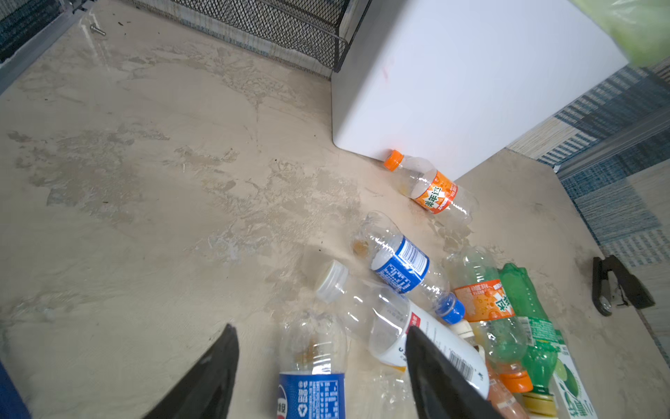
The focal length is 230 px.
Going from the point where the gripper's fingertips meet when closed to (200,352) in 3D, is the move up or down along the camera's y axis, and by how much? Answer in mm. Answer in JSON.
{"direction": "down", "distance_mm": 74}

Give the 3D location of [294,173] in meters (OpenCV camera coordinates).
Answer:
(-0.040, -0.040, 0.337)

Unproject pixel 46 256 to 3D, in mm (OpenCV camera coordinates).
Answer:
(-238, 43, 201)

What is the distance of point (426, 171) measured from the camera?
1.241 ft

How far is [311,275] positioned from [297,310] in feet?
0.131

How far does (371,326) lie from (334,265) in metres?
0.087

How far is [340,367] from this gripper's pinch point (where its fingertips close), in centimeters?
18.7

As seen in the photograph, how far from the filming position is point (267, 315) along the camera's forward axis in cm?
24.2

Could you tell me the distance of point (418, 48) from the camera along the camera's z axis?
0.838 ft

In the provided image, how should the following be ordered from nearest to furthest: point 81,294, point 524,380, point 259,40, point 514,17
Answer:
point 81,294
point 514,17
point 524,380
point 259,40

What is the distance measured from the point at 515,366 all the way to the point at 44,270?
0.485 metres

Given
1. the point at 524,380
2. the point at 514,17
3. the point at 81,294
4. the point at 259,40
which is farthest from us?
the point at 259,40

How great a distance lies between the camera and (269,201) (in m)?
0.302

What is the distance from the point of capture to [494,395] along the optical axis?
9.68 inches

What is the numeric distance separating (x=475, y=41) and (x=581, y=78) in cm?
15.4

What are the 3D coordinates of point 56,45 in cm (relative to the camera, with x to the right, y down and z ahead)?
(-33.6, -18.6, 29.4)

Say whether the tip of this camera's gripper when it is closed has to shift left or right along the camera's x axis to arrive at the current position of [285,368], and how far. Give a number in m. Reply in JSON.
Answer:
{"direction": "left", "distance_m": 0.034}

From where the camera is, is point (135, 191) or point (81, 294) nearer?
point (81, 294)

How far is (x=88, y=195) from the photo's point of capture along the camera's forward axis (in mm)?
233

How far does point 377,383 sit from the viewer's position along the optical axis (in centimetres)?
25.1

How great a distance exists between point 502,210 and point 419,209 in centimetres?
23.6

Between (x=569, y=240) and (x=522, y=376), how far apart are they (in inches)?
17.65

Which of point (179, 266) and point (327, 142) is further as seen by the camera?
point (327, 142)

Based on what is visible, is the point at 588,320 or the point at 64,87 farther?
the point at 588,320

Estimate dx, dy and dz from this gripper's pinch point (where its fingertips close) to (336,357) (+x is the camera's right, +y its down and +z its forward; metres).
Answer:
(0.017, 0.103, 0.154)

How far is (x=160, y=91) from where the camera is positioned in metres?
0.318

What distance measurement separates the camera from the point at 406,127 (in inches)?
13.75
